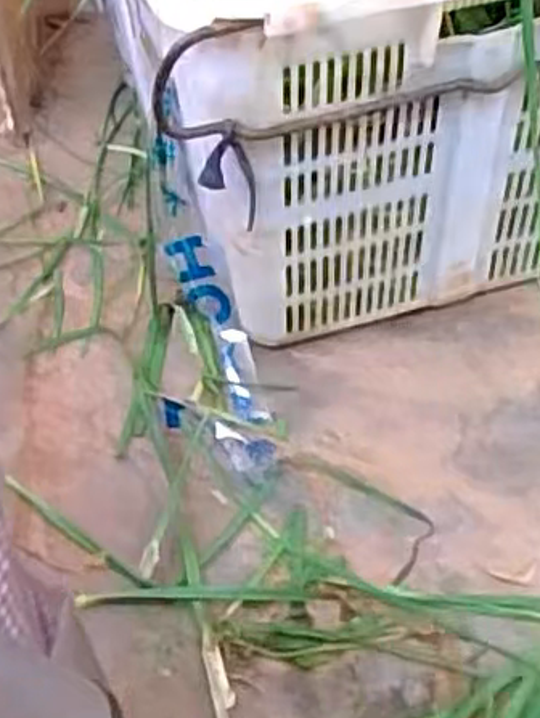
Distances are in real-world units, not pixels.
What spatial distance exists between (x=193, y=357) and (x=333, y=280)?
156mm

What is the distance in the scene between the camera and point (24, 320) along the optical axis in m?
0.91

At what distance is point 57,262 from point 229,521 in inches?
14.75

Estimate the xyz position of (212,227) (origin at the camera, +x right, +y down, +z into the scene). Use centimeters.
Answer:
(-5.3, -12.2, 85.4)

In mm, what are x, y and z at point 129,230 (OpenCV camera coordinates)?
(-157, -144, 1031)

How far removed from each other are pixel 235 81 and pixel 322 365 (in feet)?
0.99

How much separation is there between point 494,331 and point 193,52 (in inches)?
16.14

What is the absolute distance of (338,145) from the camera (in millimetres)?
713

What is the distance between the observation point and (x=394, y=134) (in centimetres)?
72.2

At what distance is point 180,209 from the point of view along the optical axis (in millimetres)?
848

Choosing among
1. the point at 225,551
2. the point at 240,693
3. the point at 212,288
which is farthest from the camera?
the point at 212,288

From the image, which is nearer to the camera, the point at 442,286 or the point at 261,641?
the point at 261,641

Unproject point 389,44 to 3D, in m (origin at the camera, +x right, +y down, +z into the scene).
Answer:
(0.085, -0.224, 0.654)

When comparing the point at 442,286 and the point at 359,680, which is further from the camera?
the point at 442,286

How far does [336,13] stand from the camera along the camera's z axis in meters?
0.61

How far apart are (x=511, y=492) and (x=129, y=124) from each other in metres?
0.69

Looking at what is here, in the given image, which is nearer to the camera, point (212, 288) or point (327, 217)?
point (327, 217)

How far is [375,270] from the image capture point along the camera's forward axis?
838 millimetres

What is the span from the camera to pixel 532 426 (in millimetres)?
818

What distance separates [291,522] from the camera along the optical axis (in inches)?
29.61

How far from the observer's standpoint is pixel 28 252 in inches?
38.76

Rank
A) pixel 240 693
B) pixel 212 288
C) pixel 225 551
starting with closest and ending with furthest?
pixel 240 693 < pixel 225 551 < pixel 212 288

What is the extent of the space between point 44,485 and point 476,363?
0.39m
